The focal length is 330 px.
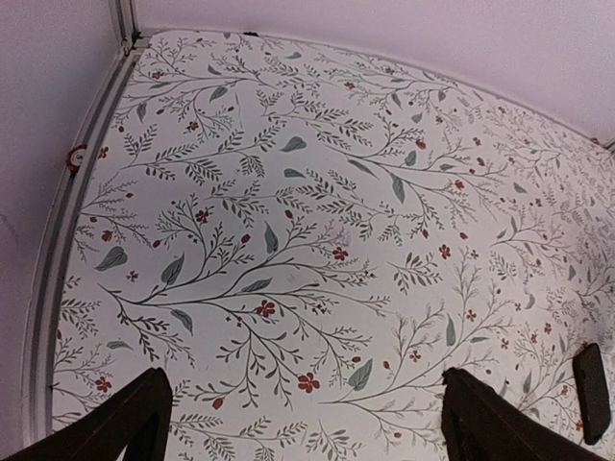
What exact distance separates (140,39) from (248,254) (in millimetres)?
392

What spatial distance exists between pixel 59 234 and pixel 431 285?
0.40 m

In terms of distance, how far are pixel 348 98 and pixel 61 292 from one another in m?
0.41

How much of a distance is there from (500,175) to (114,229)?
1.650 ft

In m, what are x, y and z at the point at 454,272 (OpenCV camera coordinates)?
(0.168, 0.052, 0.341)

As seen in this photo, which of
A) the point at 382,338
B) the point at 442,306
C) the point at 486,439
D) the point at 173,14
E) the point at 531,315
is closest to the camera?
the point at 486,439

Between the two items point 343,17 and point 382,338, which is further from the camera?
point 343,17

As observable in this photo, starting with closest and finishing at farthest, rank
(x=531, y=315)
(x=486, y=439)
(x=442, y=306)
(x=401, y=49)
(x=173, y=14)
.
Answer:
(x=486, y=439), (x=442, y=306), (x=531, y=315), (x=173, y=14), (x=401, y=49)

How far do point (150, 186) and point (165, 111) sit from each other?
0.10 metres

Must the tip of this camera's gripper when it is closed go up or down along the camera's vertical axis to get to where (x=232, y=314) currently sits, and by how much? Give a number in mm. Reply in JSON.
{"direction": "down", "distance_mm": 25}

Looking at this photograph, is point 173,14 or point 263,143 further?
point 173,14

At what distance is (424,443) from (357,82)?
0.45 meters

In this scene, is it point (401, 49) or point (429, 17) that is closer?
point (429, 17)

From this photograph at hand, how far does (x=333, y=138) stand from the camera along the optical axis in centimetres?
37.8

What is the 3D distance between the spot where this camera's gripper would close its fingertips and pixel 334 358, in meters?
0.20

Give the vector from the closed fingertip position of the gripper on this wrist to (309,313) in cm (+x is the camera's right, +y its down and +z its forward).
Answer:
(0.5, 2.7, 19.6)

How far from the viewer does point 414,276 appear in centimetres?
32.7

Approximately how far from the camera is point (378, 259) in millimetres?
326

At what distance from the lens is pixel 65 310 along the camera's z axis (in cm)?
23.8

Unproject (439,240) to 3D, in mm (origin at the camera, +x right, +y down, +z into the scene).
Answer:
(154, 16, 353)

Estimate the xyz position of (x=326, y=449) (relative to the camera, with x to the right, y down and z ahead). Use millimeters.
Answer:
(19, 196, 241)

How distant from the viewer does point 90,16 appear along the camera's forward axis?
0.31 metres

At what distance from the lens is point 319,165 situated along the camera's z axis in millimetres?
357

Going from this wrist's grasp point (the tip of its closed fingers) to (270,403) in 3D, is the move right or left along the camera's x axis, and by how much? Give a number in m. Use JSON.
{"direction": "left", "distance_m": 0.029}

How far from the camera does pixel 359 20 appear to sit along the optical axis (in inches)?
17.09

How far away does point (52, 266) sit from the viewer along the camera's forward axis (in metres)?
0.26

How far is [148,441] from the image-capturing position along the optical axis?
0.253ft
